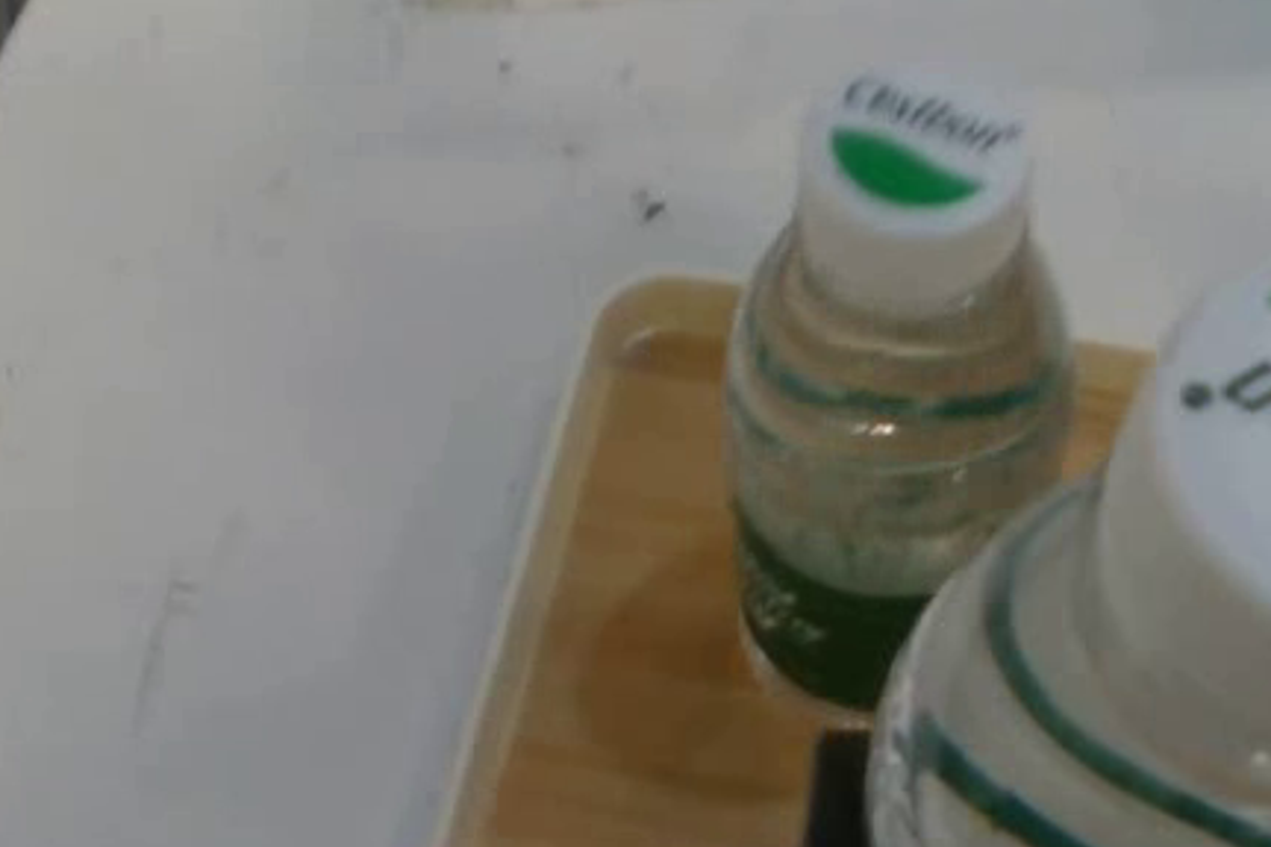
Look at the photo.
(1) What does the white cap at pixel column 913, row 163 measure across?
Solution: 1.2 inches
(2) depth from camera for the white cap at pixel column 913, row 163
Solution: 9.2 inches
